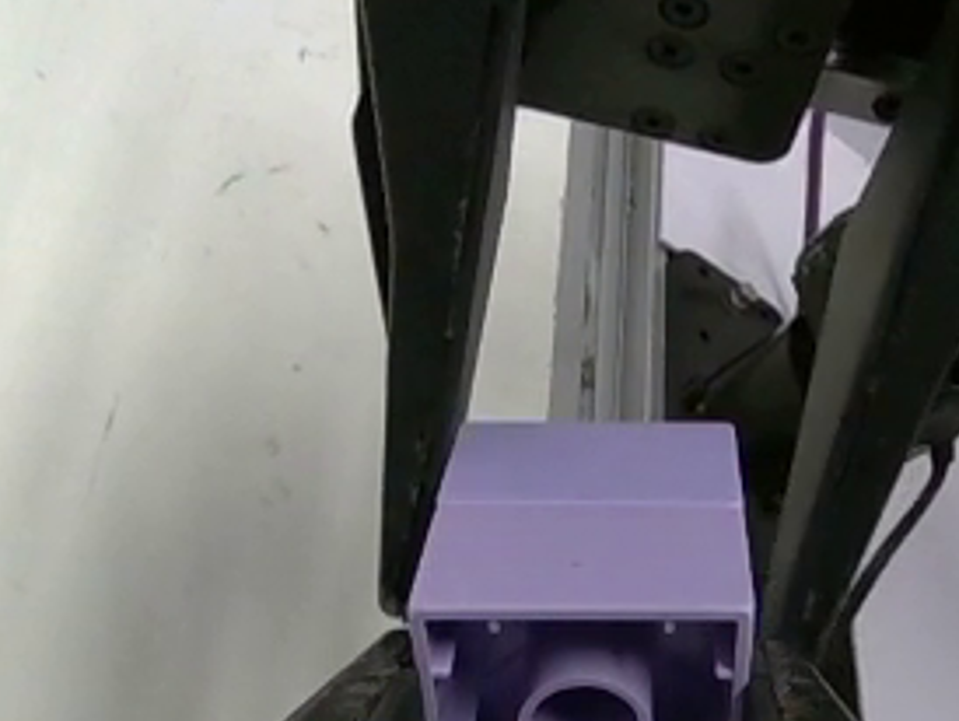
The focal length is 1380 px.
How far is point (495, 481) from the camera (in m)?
0.15
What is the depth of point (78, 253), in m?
0.41
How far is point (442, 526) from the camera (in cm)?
13.9
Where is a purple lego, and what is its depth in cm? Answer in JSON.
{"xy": [582, 579], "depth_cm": 13.1}
